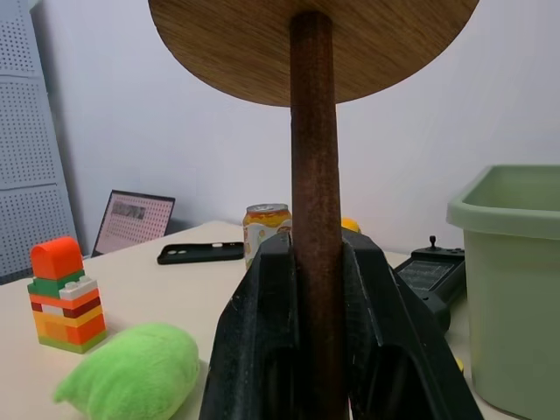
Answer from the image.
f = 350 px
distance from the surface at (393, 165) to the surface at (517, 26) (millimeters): 254
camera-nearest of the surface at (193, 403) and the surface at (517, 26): surface at (193, 403)
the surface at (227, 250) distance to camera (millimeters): 659
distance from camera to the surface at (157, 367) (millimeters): 243
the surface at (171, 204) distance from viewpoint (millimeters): 1045
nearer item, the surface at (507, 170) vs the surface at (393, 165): surface at (507, 170)
